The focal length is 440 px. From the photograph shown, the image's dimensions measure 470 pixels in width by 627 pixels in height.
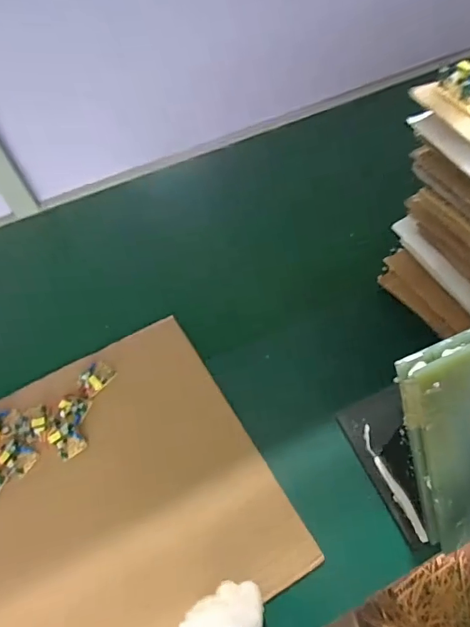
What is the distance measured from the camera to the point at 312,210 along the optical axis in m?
0.884

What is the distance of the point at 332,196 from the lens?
2.889ft

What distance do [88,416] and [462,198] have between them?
0.534m

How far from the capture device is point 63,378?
2.057ft

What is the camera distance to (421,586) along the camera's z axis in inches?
38.23

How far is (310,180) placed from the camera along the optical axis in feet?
2.883

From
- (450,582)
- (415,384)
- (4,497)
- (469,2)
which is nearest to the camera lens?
(415,384)

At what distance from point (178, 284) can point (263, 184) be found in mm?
244

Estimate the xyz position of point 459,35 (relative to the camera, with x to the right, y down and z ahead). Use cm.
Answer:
(55.3, -65.0, 115.8)

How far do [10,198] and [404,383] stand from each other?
2.324 feet

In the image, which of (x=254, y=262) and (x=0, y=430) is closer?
(x=0, y=430)

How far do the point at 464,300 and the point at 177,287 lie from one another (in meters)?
0.476

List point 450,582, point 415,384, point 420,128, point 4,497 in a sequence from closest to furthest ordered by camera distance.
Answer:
point 415,384
point 420,128
point 4,497
point 450,582

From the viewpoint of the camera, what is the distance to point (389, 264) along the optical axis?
2.253ft

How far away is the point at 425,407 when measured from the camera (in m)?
0.389

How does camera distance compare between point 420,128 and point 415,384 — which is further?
point 420,128

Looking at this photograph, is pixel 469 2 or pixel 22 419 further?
pixel 469 2

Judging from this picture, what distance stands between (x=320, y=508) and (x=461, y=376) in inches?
10.71

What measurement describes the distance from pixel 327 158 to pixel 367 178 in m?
0.083

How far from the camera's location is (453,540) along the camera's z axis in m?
0.438

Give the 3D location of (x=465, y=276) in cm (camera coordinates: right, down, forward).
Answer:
(29.0, -4.3, 53.6)

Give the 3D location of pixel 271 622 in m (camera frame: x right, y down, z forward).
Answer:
(0.041, 0.353, 0.438)

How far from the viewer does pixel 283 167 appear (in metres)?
0.869
